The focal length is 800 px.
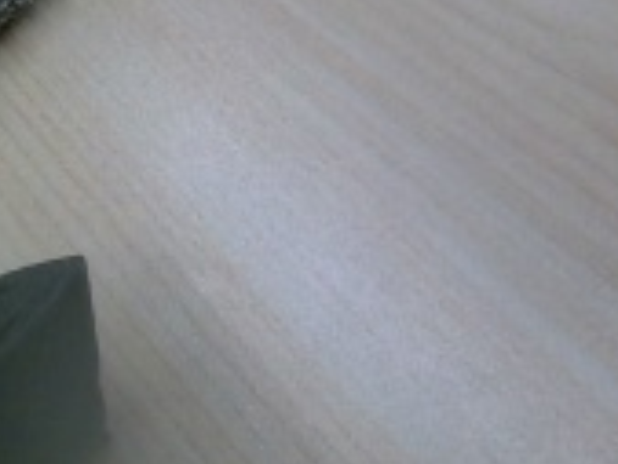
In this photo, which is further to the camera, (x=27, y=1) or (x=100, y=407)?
(x=27, y=1)

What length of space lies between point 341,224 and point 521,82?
3.7 cm

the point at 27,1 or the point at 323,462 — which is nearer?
the point at 323,462

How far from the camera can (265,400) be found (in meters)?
0.101

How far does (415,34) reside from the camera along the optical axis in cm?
12.7

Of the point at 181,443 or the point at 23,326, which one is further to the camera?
the point at 181,443

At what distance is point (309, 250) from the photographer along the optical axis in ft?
0.362

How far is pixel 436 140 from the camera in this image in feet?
0.384

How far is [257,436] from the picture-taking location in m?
0.099

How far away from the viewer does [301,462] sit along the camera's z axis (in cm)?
9.7

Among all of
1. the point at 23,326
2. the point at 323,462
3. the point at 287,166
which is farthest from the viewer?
the point at 287,166

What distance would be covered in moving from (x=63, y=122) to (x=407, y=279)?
5.8cm

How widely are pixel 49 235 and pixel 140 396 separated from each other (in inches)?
1.11

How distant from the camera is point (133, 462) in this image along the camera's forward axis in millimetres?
100

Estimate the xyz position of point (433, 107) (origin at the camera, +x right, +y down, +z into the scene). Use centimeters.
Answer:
(1.9, -1.9, 12.0)

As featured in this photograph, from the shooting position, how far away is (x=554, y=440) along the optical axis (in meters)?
0.094

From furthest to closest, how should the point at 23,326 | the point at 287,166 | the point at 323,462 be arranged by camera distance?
the point at 287,166 > the point at 323,462 > the point at 23,326

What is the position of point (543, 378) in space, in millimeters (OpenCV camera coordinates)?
(30, 19, 98)

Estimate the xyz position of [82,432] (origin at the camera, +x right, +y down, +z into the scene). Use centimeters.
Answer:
(-2.4, 2.2, 8.8)

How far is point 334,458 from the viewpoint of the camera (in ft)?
0.317

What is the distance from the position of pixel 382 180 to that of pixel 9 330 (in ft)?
0.191

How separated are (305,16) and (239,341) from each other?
5.6 centimetres
